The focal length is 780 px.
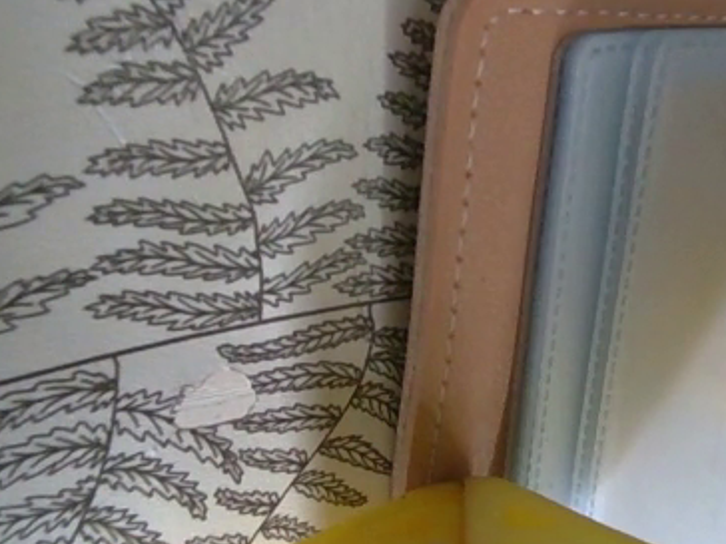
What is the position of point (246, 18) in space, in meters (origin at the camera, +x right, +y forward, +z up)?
(-0.010, 0.065, 0.021)

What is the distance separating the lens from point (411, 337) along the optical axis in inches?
3.24

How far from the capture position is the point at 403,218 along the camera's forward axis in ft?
0.262

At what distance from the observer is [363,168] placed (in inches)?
2.97

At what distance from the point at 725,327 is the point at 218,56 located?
7.5 centimetres

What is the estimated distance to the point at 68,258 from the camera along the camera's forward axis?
65 millimetres

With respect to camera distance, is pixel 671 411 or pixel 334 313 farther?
pixel 671 411

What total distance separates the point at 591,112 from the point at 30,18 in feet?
0.165

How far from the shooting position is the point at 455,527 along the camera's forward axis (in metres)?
0.079

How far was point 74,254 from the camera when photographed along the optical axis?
6.5 centimetres

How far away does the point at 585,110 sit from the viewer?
0.076 meters

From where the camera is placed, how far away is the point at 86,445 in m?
0.071

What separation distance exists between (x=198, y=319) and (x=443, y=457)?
0.108 feet

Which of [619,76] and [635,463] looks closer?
[619,76]

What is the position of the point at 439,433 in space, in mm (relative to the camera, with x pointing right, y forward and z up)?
(9, 86, -18)

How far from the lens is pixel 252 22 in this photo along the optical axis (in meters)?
0.065

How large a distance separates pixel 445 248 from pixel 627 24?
0.031 metres

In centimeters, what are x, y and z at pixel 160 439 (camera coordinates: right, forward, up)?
(-1.8, 7.5, -1.5)

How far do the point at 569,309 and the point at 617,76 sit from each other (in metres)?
0.026

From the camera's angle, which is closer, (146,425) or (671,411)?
(146,425)

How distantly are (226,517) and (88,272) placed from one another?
0.100ft
